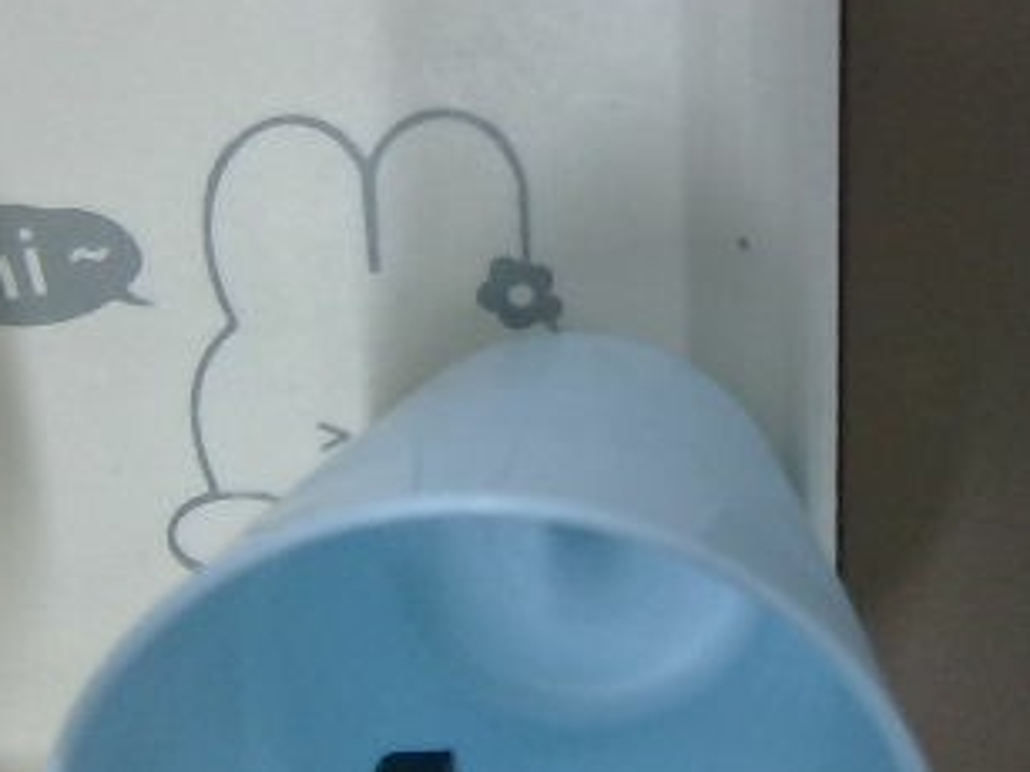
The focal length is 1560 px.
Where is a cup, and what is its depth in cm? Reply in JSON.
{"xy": [551, 575], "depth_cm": 20.9}
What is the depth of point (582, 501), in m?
0.12
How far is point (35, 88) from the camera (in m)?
0.20
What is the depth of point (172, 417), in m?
0.21
